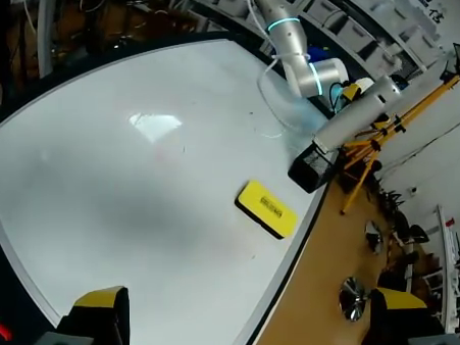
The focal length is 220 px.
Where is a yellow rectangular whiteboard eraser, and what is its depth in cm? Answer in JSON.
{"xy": [255, 199], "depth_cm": 35.7}
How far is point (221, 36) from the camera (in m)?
0.656
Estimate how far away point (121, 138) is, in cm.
30.5
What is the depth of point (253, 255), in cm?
33.6
